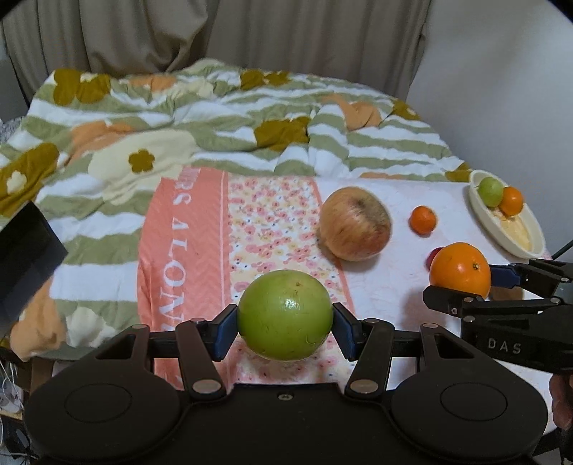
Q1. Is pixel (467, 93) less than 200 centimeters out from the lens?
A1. yes

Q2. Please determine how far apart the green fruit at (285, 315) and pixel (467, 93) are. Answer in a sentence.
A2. The vector from the green fruit at (285, 315) to pixel (467, 93) has a length of 128.8 centimeters.

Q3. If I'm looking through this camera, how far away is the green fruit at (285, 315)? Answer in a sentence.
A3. The range from the camera to the green fruit at (285, 315) is 12.1 centimeters.

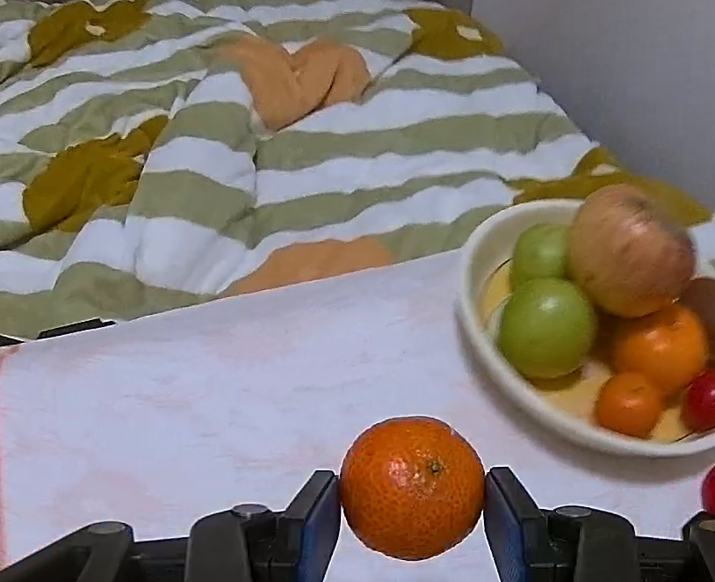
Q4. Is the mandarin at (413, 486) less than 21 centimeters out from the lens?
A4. yes

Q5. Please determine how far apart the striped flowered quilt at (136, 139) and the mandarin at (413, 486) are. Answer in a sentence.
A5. The vector from the striped flowered quilt at (136, 139) to the mandarin at (413, 486) has a length of 75.3 centimeters.

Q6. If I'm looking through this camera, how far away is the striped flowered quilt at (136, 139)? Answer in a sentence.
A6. The range from the camera to the striped flowered quilt at (136, 139) is 78.8 centimeters.

